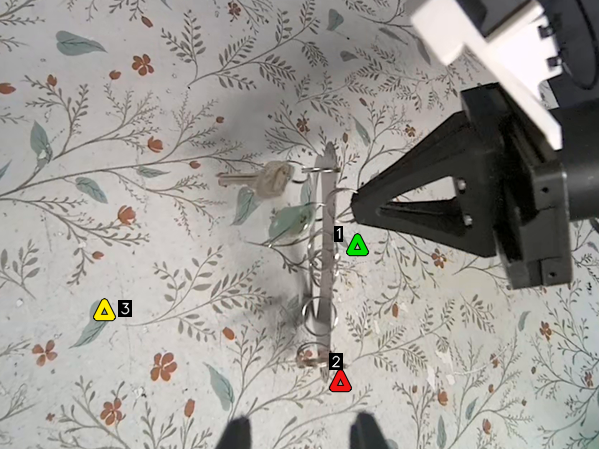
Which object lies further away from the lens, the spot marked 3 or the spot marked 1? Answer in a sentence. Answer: Measured from the camera, the farther of the spot marked 3 and the spot marked 1 is the spot marked 1.
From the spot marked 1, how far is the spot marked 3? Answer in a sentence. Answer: A straight line from the spot marked 1 to the spot marked 3 would be 21.2 cm long.
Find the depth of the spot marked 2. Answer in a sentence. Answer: The depth of the spot marked 2 is 38.3 cm.
